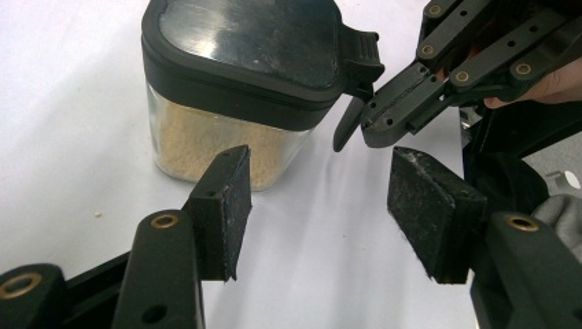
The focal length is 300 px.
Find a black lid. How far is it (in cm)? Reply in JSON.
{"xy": [243, 56], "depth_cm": 10.3}
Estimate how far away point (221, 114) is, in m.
0.112
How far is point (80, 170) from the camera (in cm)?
15.0
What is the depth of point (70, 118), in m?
0.161
